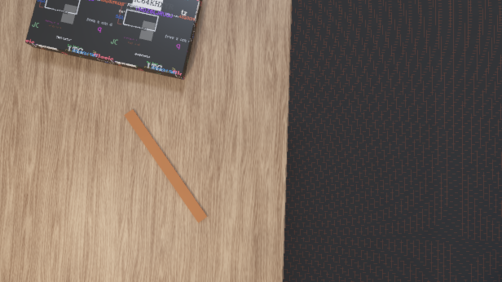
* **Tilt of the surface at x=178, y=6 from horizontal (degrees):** 0
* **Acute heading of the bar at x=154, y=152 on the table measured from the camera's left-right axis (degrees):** 55
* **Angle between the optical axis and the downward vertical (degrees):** 4
